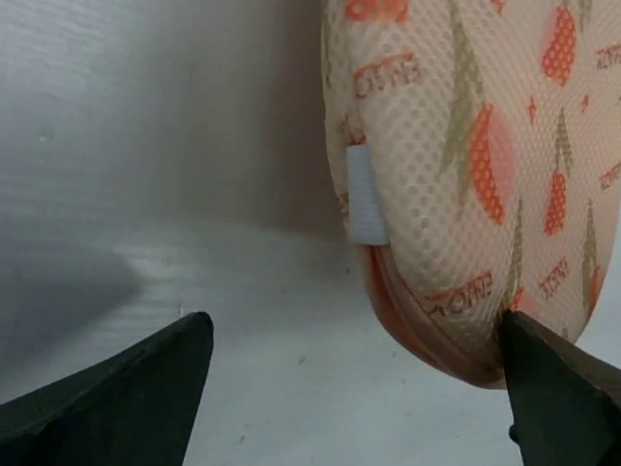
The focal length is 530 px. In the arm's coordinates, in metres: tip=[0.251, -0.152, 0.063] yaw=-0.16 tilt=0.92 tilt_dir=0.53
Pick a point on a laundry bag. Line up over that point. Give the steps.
Laundry bag: at (492, 101)
Where the gripper would land: (362, 315)
Error right in the picture ≈ 0.026 m
Error up in the picture ≈ 0.058 m
Picture right, in the arm's axes = (cos(yaw), sin(yaw)) = (cos(-0.16), sin(-0.16)) = (0.987, -0.159)
Picture up, in the arm's axes = (-sin(yaw), cos(yaw)) = (0.159, 0.987)
Move = error right × picture right + error up × picture up = 0.026 × (0.987, -0.159) + 0.058 × (0.159, 0.987) = (0.035, 0.053) m
New position = tip + move = (0.251, -0.152) + (0.035, 0.053) = (0.286, -0.099) m
Distance to move = √(0.035² + 0.053²) = 0.064 m
Lined up before moving (within 0.02 m)? 0.064 ≥ 0.02, so no
